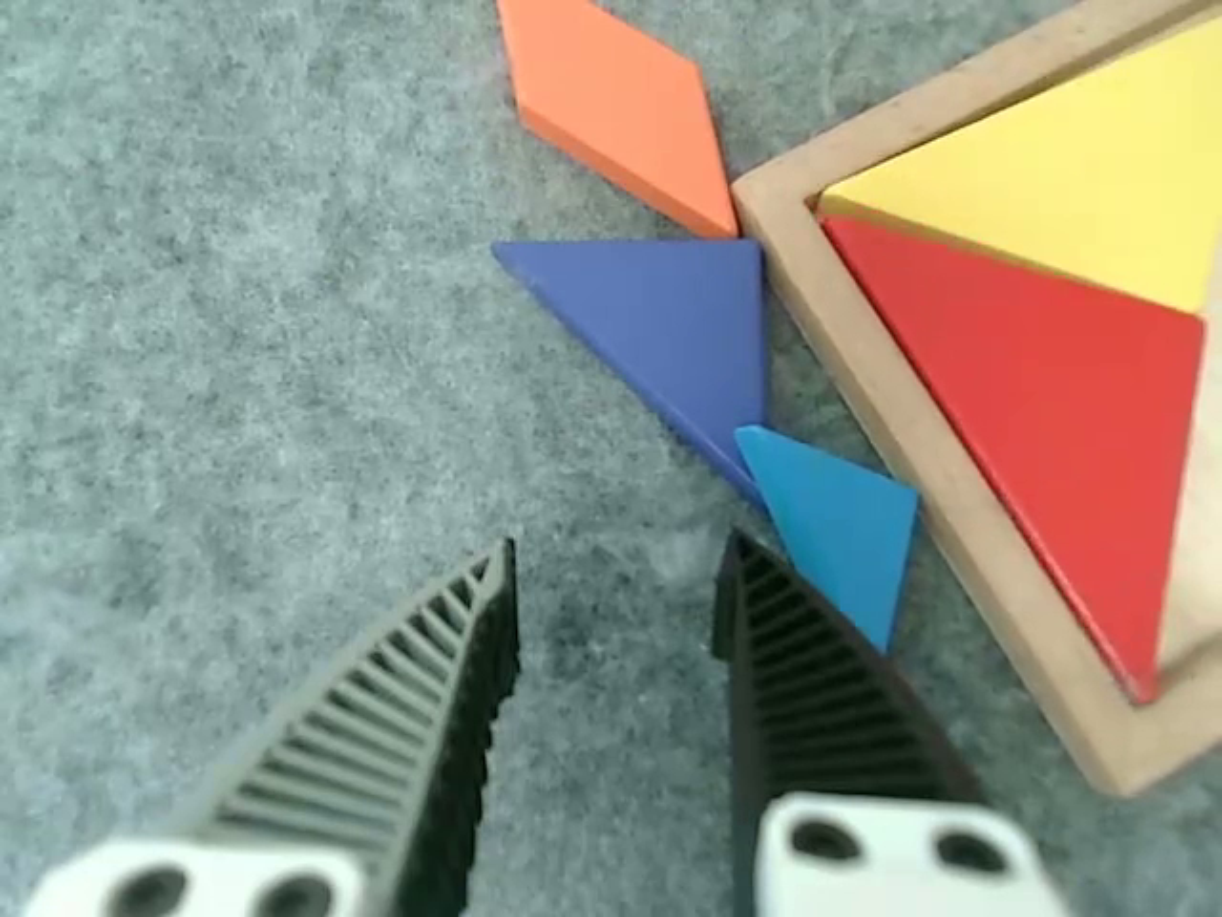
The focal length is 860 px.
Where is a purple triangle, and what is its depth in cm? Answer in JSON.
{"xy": [659, 335], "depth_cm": 14.6}
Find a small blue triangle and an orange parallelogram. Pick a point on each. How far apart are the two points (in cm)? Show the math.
Small blue triangle: at (831, 526), depth ≈ 13.9 cm
Orange parallelogram: at (621, 106), depth ≈ 15.8 cm
Difference in the image plane ≈ 8.3 cm
Depth difference = 15.8 - 13.9 = 1.9 cm
Total distance = √(difference in the image plane² + depth difference²) = √(8.3² + 1.9²) = 8.5 cm
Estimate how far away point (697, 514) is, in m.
0.149
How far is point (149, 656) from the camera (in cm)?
14.4
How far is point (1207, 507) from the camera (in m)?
0.147
